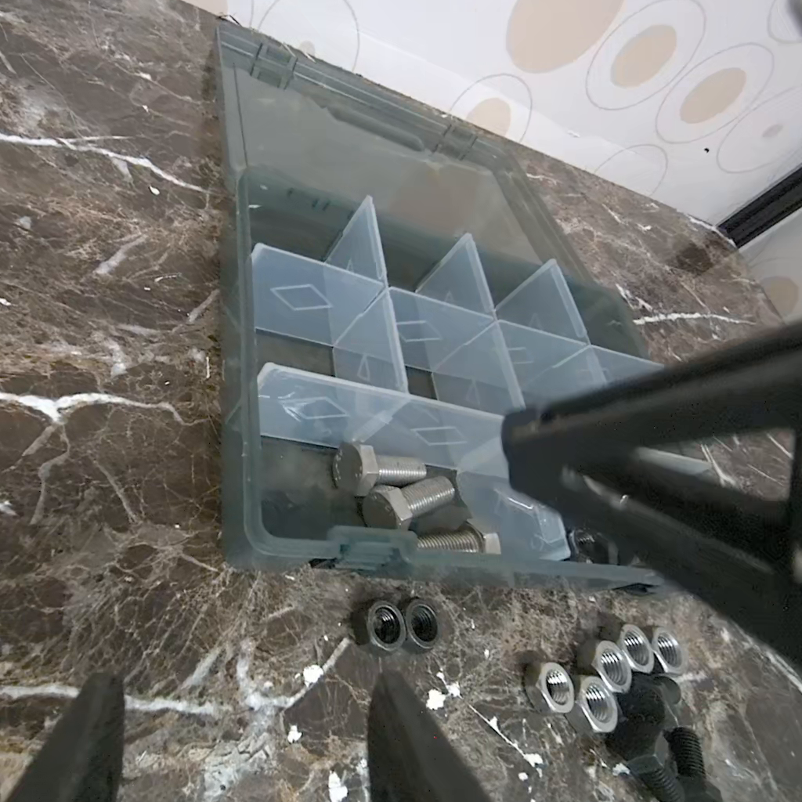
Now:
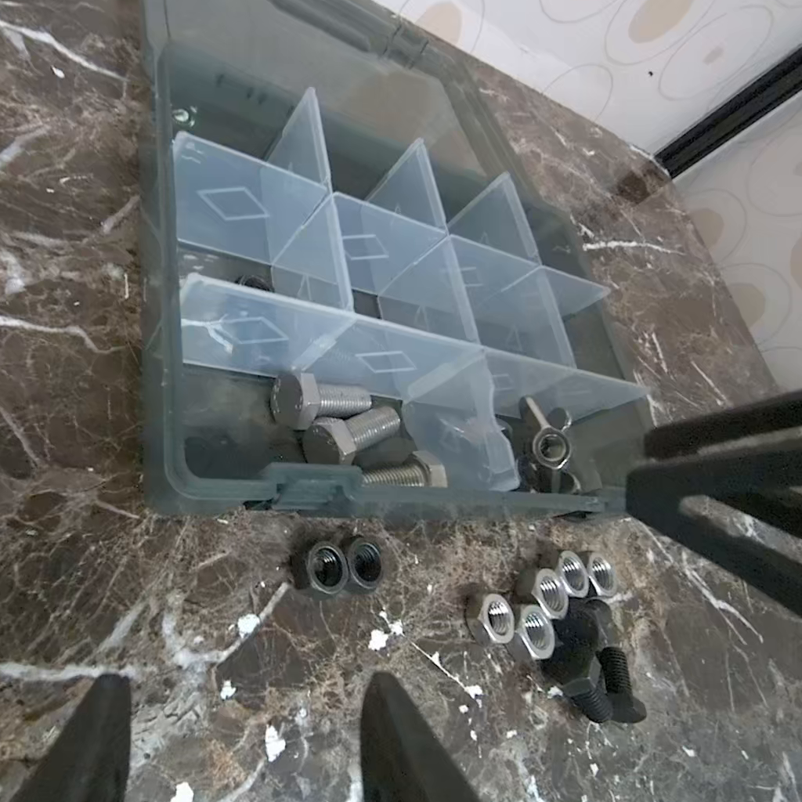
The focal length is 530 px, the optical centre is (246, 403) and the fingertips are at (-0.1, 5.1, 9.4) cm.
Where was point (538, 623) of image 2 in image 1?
[599, 695]
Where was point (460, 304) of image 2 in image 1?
[509, 381]
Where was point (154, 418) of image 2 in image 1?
[233, 483]
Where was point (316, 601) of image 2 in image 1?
[376, 657]
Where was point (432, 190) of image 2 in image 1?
[481, 279]
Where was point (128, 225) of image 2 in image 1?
[210, 314]
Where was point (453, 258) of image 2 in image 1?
[501, 340]
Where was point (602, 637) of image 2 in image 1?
[670, 716]
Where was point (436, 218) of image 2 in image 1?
[485, 304]
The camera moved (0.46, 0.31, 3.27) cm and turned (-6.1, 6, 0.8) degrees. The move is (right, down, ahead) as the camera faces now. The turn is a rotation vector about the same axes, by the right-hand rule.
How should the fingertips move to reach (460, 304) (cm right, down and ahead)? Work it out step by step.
In image 1: (509, 381)
Lens distortion: small, but non-square pixels can throw off triangulation
Depth ≈ 25.7 cm
Right of the camera ≈ 10.4 cm
Down from the camera ≈ -4.5 cm
From the fingertips = (right, down, depth) - fingertips = (10.4, -4.5, 25.7) - (-0.1, 5.1, 9.4) = (10.5, -9.6, 16.3) cm
Between the fingers? no
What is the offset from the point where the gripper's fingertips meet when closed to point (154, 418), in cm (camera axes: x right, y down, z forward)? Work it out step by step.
In image 1: (233, 483)
Lens distortion: small
Without the rotation = (233, 483) rotated by (6.1, -6, -0.8) degrees = (178, 427)
Disparity in x = 178 - 154 = 24 px
Pixels from centre = 178 - 246 = -68 px
Depth = (focal length * move right - pixels from centre * move ahead) / disparity = (530 * 0.46 - (-68) * 3.27) / 24 = (243.8 - (-222.36)) / 24 = 466.16 / 24 = 19.4 cm
Right of the camera = (x - centre x) * depth / focal length = (154 - 246) * 19.4 / 530 = -3.4 cm
Down from the camera = (y - centre y) * depth / focal length = (418 - 403) * 19.4 / 530 = 0.5 cm
From the fingertips = (right, down, depth) - fingertips = (-3.4, 0.5, 19.4) - (-0.1, 5.1, 9.4) = (-3.3, -4.6, 10.0) cm
Between the fingers? no
